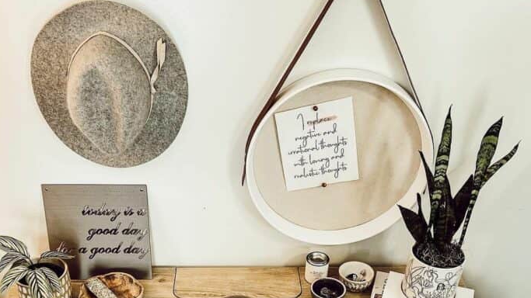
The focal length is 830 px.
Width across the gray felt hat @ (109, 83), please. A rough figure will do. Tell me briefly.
Roughly 0.3 meters.

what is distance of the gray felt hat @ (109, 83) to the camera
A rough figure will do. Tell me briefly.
Estimated at 1.6 meters.

